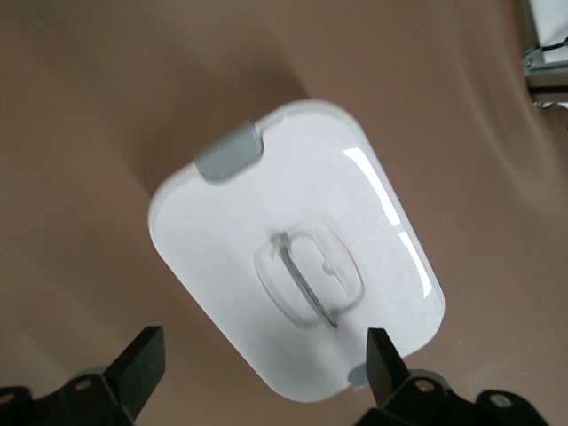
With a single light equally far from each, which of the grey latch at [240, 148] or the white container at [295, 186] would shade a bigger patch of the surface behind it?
The white container

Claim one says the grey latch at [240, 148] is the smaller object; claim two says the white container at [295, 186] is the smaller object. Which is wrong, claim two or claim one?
Claim two

